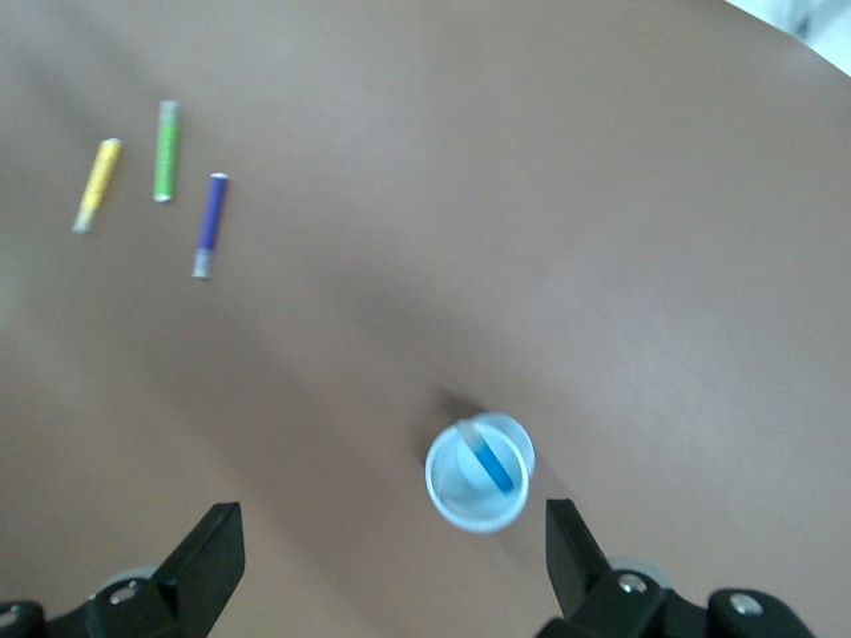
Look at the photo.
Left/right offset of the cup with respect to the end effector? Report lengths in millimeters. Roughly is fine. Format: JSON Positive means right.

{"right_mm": 52}

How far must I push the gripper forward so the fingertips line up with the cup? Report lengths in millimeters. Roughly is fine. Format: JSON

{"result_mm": 310}

